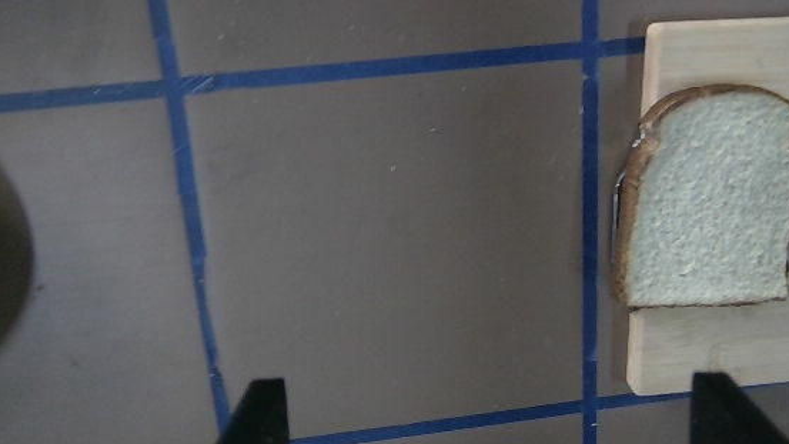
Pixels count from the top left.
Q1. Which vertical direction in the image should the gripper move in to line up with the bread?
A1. up

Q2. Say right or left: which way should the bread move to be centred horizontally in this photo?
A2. left

